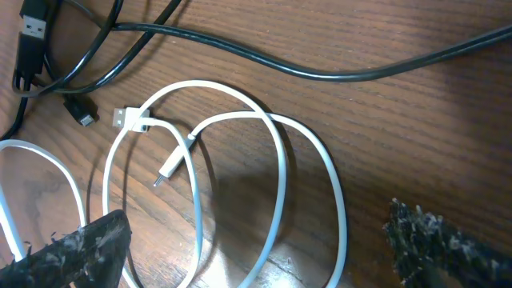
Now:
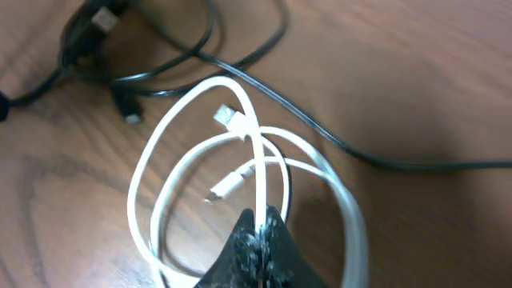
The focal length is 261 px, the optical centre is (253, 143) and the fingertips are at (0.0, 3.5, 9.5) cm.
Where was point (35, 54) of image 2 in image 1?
[8, 86]
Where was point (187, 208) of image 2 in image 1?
[148, 194]
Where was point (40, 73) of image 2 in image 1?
[16, 102]
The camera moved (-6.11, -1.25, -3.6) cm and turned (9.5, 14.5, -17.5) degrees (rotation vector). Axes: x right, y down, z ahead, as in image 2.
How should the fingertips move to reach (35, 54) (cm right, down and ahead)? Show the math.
Match in image 1: (8, 86)
Lens distortion: small
With the camera's turn undone = (8, 86) rotated by (-9.5, -14.5, 17.5) degrees = (-102, 18)
Shift in x = -102 - 35 = -137 px
Pixels from centre = -102 - 253 = -355 px
Depth = (focal length * move right - pixels from centre * move ahead) / shift = (261 * (-6.11) - (-355) * (-3.6)) / (-137) = (-1594.71 - 1278) / (-137) = -2872.71 / (-137) = 21.0 cm
Right of the camera ~ -17.8 cm
Down from the camera ~ -7.3 cm
Offset = (right, down, depth) - fingertips = (-17.8, -7.3, 21.0) - (0.0, 3.5, 9.5) = (-17.8, -10.8, 11.5) cm
Would the fingertips close on that exact spot? no
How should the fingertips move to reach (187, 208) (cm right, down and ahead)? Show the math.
Match in image 1: (148, 194)
Lens distortion: small
With the camera's turn undone = (148, 194) rotated by (-9.5, -14.5, 17.5) degrees = (34, 199)
Shift in x = 34 - 187 = -153 px
Pixels from centre = 34 - 253 = -219 px
Depth = (focal length * move right - pixels from centre * move ahead) / shift = (261 * (-6.11) - (-219) * (-3.6)) / (-153) = (-1594.71 - 788.4) / (-153) = -2383.11 / (-153) = 15.6 cm
Right of the camera = (x - centre x) * depth / focal length = (187 - 253) * 15.6 / 261 = -3.9 cm
Down from the camera = (y - centre y) * depth / focal length = (208 - 143) * 15.6 / 261 = 3.9 cm
Offset = (right, down, depth) - fingertips = (-3.9, 3.9, 15.6) - (0.0, 3.5, 9.5) = (-3.9, 0.4, 6.1) cm
Would the fingertips close on that exact spot? no
